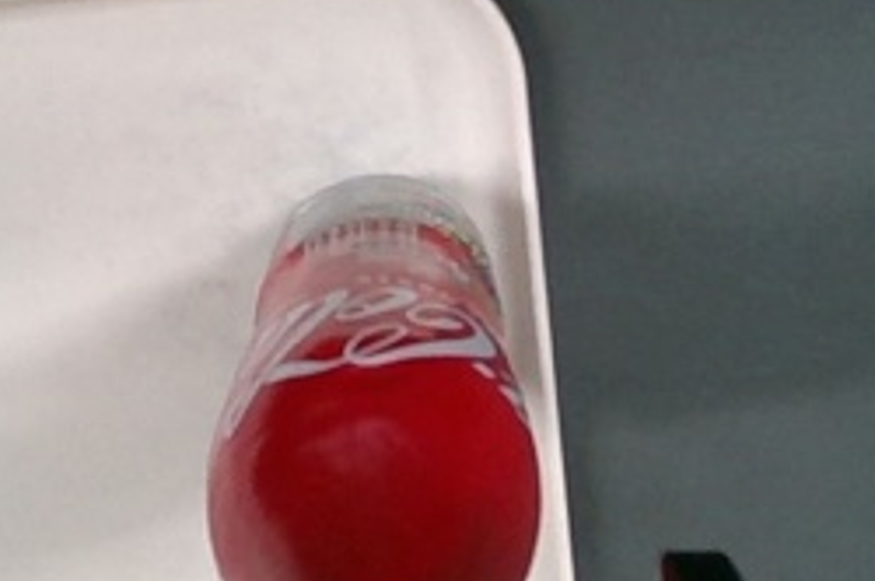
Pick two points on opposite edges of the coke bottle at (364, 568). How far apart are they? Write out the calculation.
Physical size ~ 4.3 cm
Endpoints: (218, 568), (526, 568)
Apparent size = 526 - 218 = 308 px
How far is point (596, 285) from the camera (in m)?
0.312
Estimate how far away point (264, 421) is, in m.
0.195
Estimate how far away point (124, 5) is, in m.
0.301
